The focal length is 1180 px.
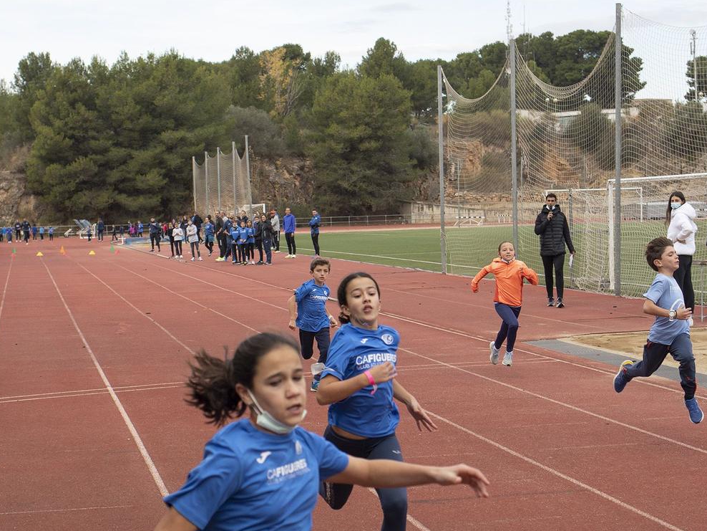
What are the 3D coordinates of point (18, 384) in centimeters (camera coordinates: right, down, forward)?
(-418, 147, 1442)

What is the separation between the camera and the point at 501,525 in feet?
25.4

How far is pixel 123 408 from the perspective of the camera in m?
12.5

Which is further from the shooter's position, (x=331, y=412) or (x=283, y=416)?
(x=331, y=412)

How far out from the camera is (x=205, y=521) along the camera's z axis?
3.39 m

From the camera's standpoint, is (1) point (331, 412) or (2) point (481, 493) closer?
(2) point (481, 493)

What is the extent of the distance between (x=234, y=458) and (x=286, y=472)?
212mm

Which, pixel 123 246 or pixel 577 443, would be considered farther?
pixel 123 246

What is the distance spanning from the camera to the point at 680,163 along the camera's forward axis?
83.2 ft

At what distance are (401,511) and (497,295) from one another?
8.77 metres

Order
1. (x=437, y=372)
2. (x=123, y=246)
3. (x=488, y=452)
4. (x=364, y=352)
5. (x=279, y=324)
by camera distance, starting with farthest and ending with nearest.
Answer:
(x=123, y=246), (x=279, y=324), (x=437, y=372), (x=488, y=452), (x=364, y=352)

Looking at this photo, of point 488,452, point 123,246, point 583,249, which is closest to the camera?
point 488,452

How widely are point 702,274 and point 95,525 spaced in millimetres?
22079

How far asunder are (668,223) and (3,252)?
4771cm

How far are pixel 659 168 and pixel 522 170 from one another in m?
5.12

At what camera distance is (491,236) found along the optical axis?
55.3 m

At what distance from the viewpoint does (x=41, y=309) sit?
25543 millimetres

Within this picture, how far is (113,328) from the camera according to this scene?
2092 cm

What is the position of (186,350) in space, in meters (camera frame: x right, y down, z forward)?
(-2.49, 1.27, 17.39)

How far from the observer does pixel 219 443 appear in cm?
351

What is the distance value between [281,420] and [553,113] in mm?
25803

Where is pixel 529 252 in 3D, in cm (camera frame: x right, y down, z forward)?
(590, -41, 4011)

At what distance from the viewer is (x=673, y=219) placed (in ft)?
61.8
